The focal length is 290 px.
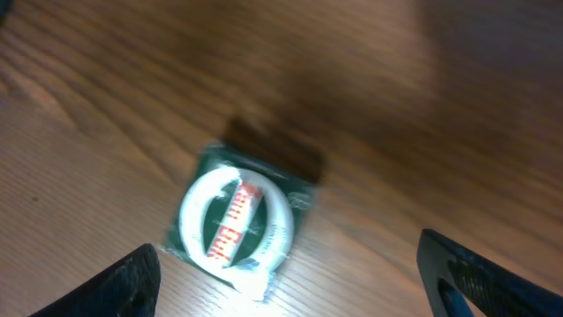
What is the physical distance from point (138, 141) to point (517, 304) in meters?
0.187

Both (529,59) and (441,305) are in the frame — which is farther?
(529,59)

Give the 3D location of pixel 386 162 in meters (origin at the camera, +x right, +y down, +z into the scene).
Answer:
(0.057, 0.002, 0.157)

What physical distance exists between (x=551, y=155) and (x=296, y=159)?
0.129m

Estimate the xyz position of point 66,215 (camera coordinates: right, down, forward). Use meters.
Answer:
(-0.141, 0.037, 0.186)

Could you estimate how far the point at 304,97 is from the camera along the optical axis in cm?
16.4

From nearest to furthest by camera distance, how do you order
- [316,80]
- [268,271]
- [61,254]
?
[268,271] < [316,80] < [61,254]

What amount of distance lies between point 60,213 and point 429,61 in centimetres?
24.3

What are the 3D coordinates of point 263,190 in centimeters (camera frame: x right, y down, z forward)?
(-0.9, 1.6, 14.2)

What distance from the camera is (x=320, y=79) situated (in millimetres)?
163

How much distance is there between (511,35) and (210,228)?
0.603 feet

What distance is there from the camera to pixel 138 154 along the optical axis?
179 millimetres

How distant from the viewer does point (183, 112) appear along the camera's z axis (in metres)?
0.175

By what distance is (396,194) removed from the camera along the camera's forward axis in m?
0.155

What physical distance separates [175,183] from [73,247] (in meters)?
0.083

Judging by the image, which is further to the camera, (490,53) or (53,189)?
(53,189)

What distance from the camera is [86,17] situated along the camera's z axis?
18.8cm

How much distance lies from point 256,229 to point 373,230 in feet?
0.211

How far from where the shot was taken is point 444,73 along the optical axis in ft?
0.503

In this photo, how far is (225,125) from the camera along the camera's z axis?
0.171 m

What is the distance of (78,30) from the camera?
18.8 centimetres

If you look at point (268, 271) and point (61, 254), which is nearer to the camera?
point (268, 271)

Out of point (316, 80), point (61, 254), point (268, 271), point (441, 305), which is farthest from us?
point (61, 254)
